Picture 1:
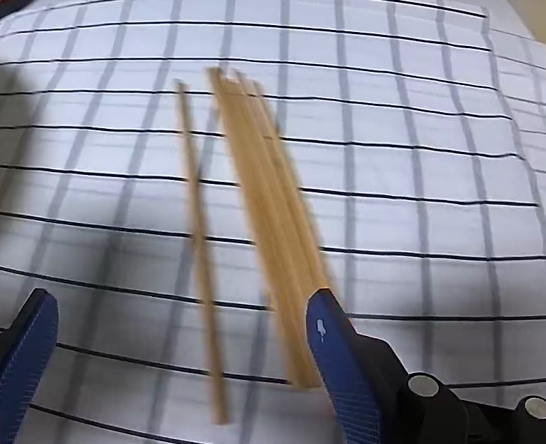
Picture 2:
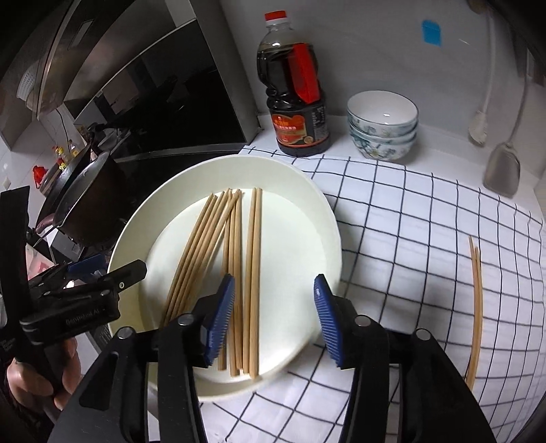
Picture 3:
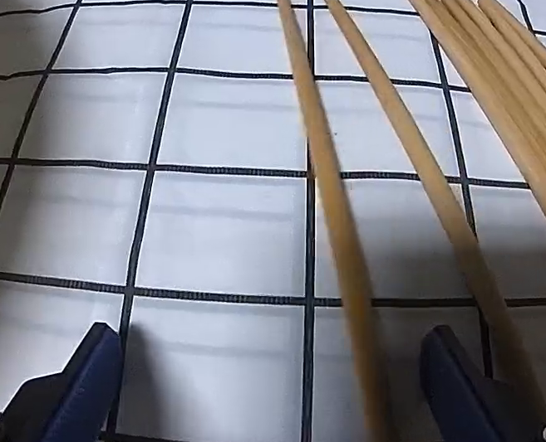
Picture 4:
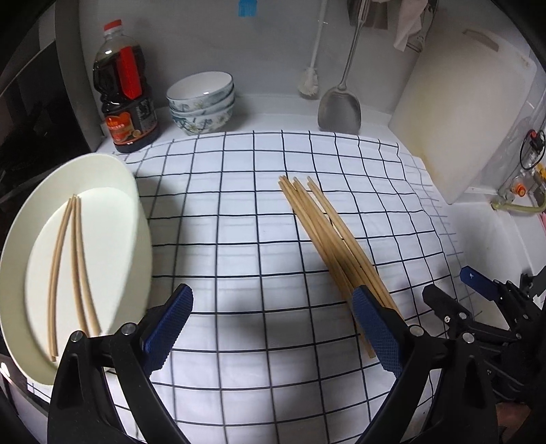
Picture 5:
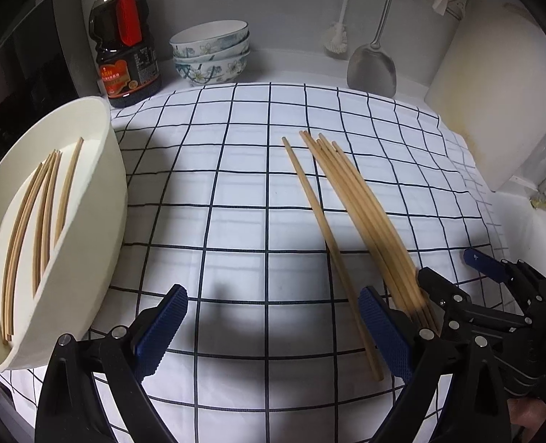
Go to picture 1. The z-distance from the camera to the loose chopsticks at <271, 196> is 26.3 cm.
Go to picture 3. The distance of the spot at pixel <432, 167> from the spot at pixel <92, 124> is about 10.8 cm.
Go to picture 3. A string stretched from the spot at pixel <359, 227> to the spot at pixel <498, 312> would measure 4.6 cm.
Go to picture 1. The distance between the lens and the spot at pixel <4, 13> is 36.1 cm.
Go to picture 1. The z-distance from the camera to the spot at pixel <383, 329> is 22.9 cm.
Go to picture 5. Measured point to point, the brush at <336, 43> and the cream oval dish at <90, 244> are 43.8 cm apart.
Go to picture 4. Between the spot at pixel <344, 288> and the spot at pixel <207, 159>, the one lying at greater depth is the spot at pixel <207, 159>.
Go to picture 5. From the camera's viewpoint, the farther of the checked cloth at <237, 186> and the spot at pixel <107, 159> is the checked cloth at <237, 186>.
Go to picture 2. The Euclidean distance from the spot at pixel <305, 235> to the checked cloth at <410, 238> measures 14.0 cm.
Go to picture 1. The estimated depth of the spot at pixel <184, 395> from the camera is 20.6 cm.
